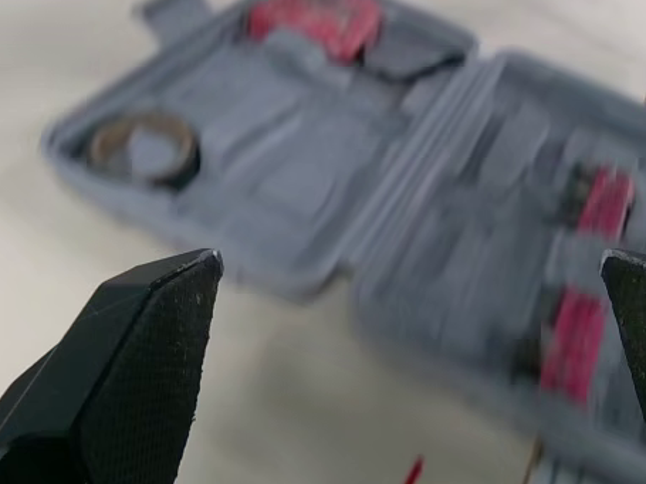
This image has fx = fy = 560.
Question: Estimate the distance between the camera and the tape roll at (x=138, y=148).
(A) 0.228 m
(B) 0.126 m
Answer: A

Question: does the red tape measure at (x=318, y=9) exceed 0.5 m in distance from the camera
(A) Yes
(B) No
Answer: B

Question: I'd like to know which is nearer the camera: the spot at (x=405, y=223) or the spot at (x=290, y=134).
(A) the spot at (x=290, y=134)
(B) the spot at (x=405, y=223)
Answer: B

